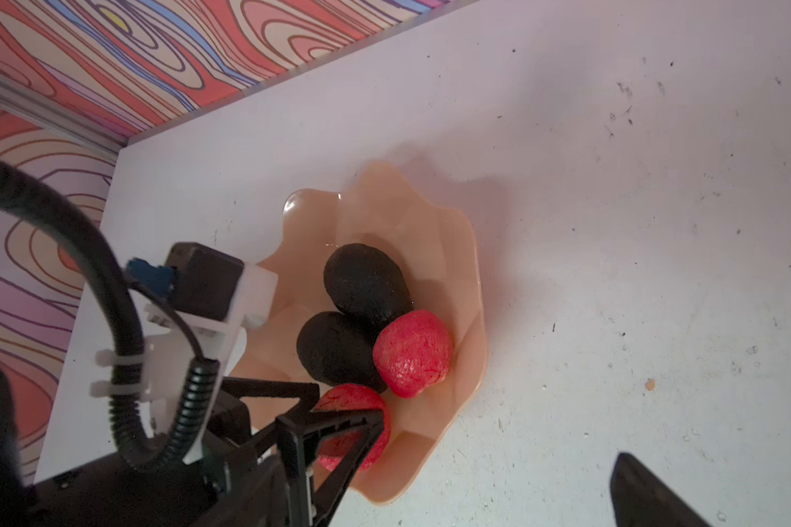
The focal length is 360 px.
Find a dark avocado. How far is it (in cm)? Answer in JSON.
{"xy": [364, 282], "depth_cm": 30.1}
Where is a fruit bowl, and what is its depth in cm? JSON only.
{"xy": [382, 215], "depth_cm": 33.6}
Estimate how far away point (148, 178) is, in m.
0.598
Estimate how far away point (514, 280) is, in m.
0.307
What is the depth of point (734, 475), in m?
0.221
